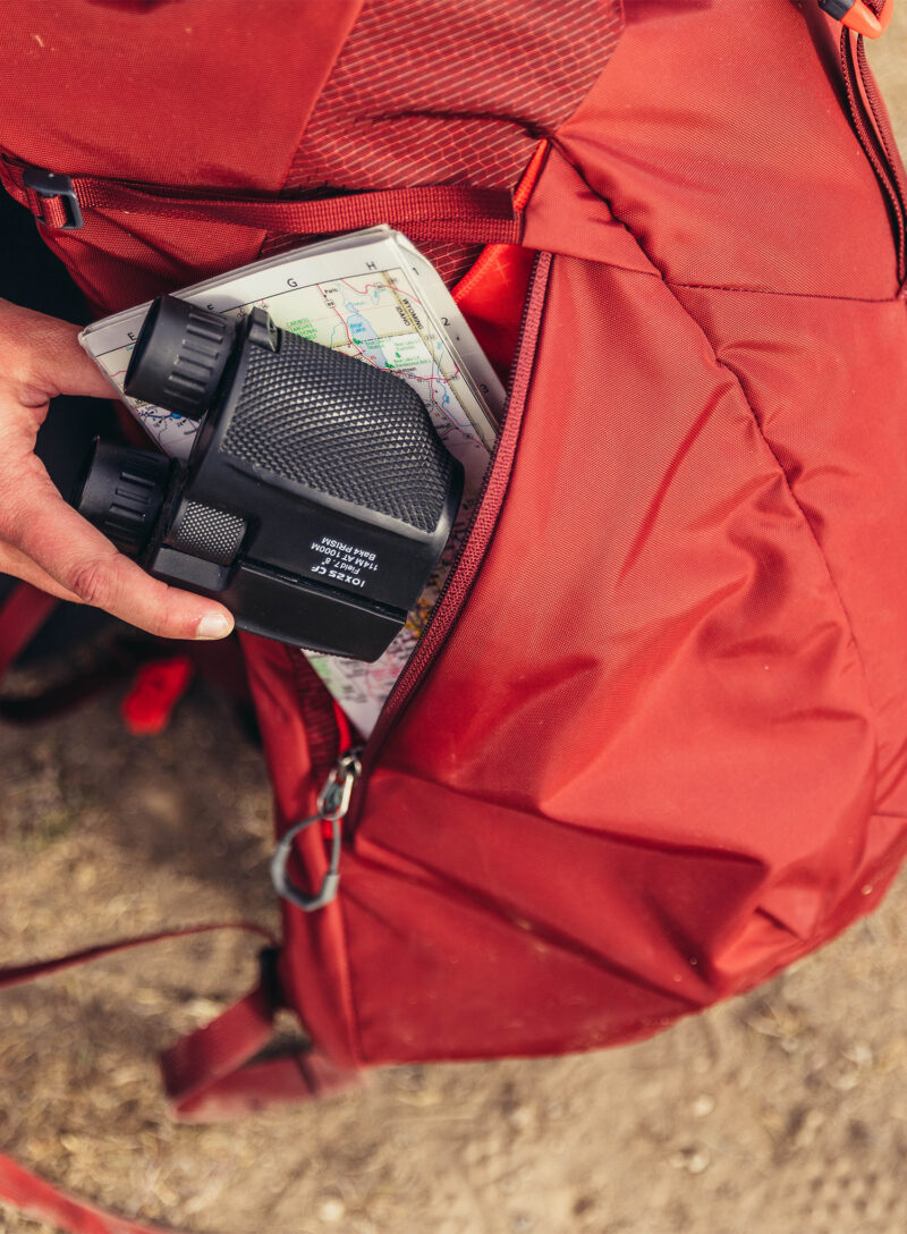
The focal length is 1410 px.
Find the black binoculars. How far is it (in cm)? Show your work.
Location: (278, 481)
Edge pixels: (129, 370), (422, 589)
Span in pixels = sqrt((422 - 129)^2 + (589 - 370)^2) = 366 px
Real span ≈ 11.4 cm
Distance from the camera = focal length * real span / span in pixels = 1410 * 11.4 / 366 = 43.9 cm
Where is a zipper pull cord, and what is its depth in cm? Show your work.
Location: (322, 814)
Edge pixels: (293, 903), (353, 749)
Span in pixels = sqrt((353 - 293)^2 + (903 - 749)^2) = 165 px
Real span ≈ 6.3 cm
Distance from the camera = focal length * real span / span in pixels = 1410 * 6.3 / 165 = 53.8 cm
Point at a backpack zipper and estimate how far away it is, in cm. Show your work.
Location: (466, 555)
Edge pixels: (348, 841), (550, 258)
Span in pixels = sqrt((550 - 348)^2 + (841 - 258)^2) = 617 px
Real span ≈ 19.9 cm
Distance from the camera = focal length * real span / span in pixels = 1410 * 19.9 / 617 = 45.5 cm
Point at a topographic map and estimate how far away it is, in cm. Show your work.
Location: (374, 331)
Edge pixels: (311, 246), (410, 653)
Span in pixels = sqrt((410 - 311)^2 + (653 - 246)^2) = 419 px
Real span ≈ 13.5 cm
Distance from the camera = focal length * real span / span in pixels = 1410 * 13.5 / 419 = 45.4 cm
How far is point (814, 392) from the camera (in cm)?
45.8
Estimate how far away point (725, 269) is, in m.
0.444
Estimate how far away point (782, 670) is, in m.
0.484
